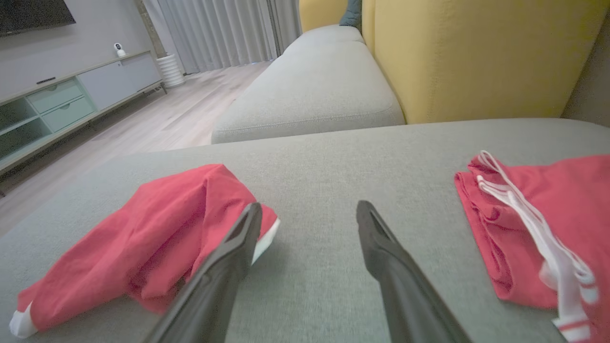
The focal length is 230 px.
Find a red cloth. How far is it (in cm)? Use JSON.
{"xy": [145, 249], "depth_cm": 19.5}
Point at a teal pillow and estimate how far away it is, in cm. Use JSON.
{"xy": [352, 17], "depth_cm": 199.3}
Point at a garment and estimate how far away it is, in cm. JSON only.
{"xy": [536, 207], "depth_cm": 20.7}
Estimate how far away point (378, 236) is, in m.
0.087
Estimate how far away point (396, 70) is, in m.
0.714
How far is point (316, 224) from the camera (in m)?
0.259
